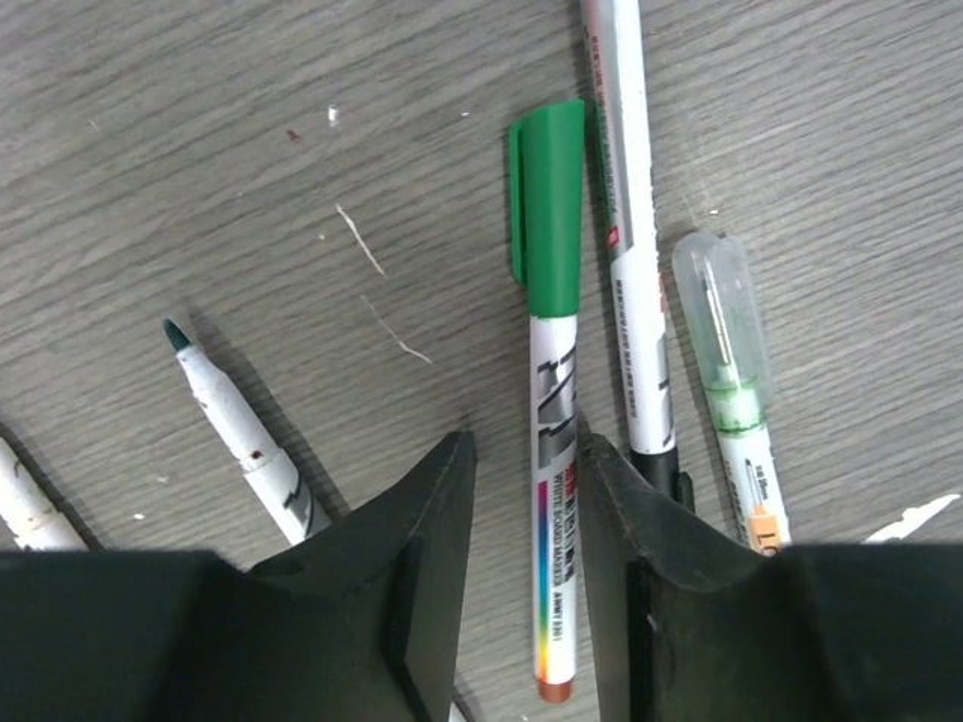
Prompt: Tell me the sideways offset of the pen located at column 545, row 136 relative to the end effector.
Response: 5 millimeters right.

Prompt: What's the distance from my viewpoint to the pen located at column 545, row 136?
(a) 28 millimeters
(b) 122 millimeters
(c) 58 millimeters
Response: (b) 122 millimeters

